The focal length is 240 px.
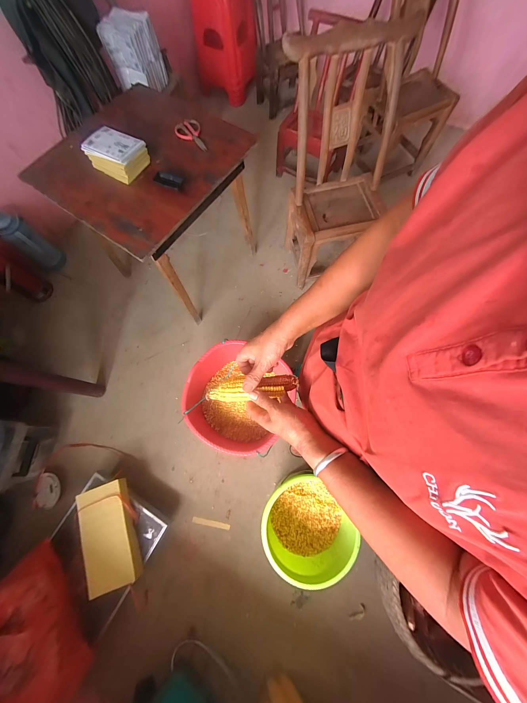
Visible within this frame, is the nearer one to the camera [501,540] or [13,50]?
[501,540]

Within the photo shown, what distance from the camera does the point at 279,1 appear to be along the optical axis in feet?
5.037

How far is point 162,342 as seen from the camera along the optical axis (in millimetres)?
1406

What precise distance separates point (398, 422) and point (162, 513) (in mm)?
1334

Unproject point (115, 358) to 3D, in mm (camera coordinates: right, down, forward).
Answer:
(-846, 42, 1370)

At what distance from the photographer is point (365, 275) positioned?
34.5 centimetres

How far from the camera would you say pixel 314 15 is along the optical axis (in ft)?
4.086

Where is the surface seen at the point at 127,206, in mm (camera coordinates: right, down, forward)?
(-479, -511, 847)

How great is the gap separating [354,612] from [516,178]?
59.17 inches

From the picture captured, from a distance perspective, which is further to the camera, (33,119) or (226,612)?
(33,119)

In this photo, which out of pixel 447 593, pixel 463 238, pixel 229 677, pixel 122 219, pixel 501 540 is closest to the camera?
pixel 501 540

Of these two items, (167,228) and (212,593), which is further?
(212,593)

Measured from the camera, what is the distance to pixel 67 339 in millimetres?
1497

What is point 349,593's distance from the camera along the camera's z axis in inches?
40.97

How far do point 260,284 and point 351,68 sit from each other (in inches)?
60.68

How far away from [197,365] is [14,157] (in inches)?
53.81

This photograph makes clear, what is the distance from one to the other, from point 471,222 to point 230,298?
140.1 centimetres

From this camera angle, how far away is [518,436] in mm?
128

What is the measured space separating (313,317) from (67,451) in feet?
4.944

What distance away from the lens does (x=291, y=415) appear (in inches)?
14.69

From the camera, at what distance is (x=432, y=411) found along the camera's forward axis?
0.550 feet

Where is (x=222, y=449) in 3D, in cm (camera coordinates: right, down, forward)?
(-16.6, 39.8, 97.0)

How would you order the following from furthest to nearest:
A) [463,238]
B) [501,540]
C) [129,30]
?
[129,30] > [463,238] > [501,540]
